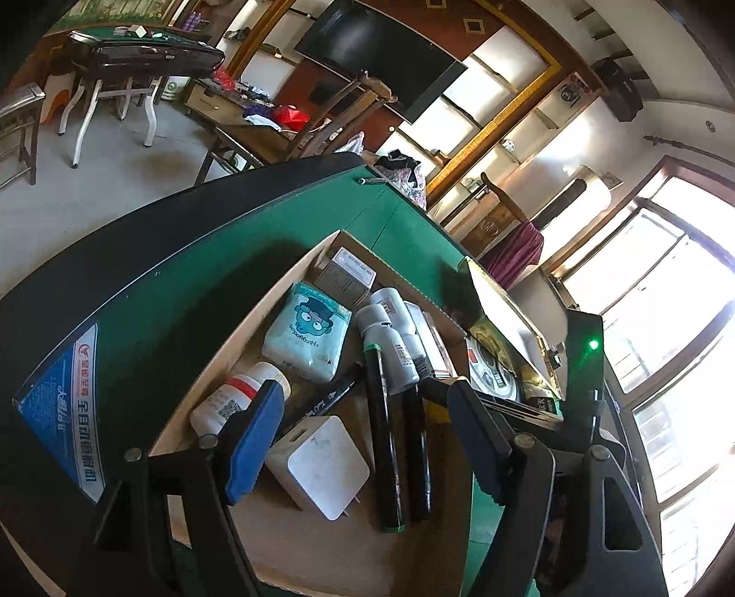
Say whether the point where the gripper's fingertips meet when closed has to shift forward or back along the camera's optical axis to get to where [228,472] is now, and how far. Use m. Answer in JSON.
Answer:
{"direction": "back", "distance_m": 0.068}

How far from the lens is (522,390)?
0.46 meters

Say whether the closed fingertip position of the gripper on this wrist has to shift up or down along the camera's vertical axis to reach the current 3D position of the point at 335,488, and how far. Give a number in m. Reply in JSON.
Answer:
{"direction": "down", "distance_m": 0.063}

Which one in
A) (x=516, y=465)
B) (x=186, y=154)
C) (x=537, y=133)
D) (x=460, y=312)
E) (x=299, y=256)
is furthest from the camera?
(x=537, y=133)

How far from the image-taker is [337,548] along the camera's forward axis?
128 mm

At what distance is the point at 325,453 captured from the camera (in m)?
0.14

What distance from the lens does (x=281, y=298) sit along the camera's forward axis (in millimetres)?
218

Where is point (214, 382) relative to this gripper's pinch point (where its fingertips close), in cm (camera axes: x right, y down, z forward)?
(-8.5, 0.6, 0.8)

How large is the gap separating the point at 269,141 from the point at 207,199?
111.3cm

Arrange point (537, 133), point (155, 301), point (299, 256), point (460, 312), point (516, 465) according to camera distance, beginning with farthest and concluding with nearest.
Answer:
point (537, 133)
point (460, 312)
point (299, 256)
point (155, 301)
point (516, 465)

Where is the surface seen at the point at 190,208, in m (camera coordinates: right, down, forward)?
(-0.165, -0.095, 0.217)

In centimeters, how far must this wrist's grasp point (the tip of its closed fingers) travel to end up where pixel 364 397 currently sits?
9.1

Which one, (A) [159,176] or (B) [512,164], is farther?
(B) [512,164]

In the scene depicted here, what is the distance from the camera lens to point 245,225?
25.8 centimetres

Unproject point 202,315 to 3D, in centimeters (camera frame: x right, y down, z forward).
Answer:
(-11.5, 0.5, 17.6)

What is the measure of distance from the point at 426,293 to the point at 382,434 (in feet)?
0.94

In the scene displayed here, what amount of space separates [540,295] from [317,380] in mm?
2176

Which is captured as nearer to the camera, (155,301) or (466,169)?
(155,301)

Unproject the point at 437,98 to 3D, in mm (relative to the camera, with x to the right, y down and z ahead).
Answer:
(535, -1579, 1637)

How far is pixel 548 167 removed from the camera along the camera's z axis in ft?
5.73

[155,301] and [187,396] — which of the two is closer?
[187,396]

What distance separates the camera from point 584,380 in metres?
0.14

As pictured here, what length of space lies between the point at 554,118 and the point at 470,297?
7.367ft

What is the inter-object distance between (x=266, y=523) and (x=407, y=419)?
147 millimetres

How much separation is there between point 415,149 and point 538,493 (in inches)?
95.63

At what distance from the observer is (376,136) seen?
1997 mm

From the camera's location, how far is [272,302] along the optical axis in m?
0.19
